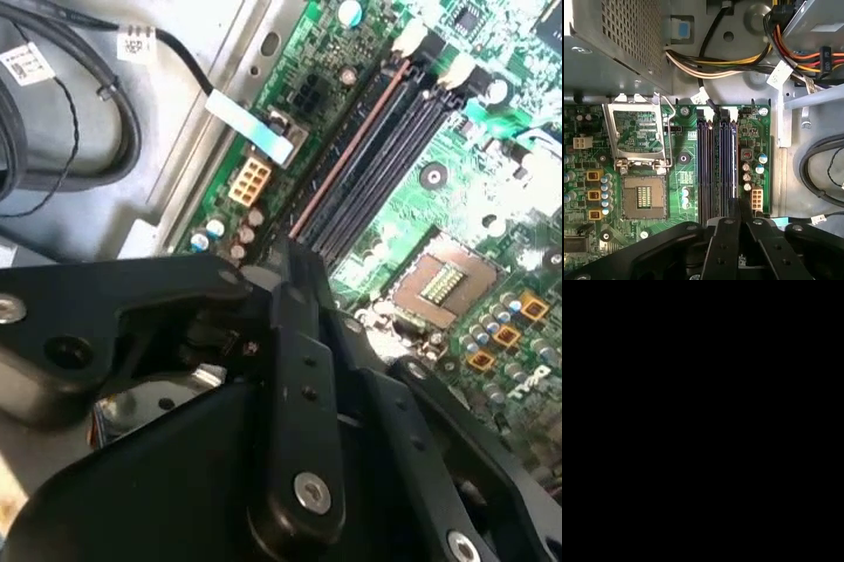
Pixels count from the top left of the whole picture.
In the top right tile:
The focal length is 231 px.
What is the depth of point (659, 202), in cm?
21.5
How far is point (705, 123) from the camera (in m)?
0.21
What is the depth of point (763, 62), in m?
0.21
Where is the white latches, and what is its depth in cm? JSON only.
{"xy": [710, 114], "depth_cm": 19.6}
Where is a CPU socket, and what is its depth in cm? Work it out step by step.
Location: (642, 198)
Opposite edges: (623, 198), (665, 198)
Span in the image = 665 - 623 = 42 px
Physical span ~ 3.9 cm
Depth = focal length * physical span / span in the image = 231 * 3.9 / 42 = 21.4 cm
